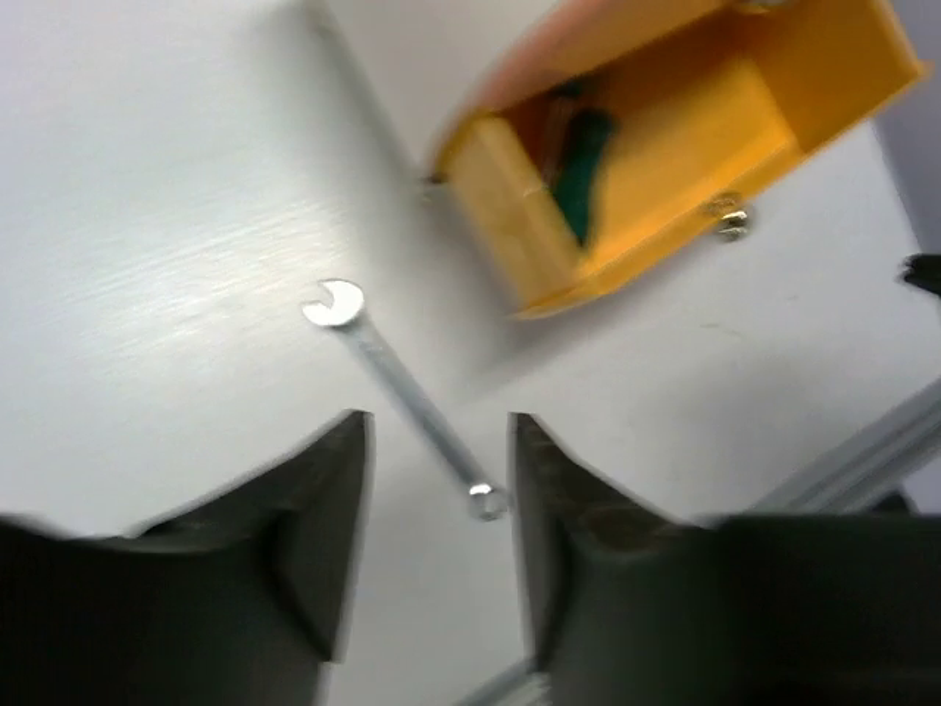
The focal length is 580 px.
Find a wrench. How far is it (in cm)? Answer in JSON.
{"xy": [344, 316], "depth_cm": 36.4}
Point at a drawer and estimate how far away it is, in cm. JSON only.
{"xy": [727, 102], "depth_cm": 33.2}
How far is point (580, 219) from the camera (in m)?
0.285
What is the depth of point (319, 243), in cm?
36.3
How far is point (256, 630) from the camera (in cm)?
6.9
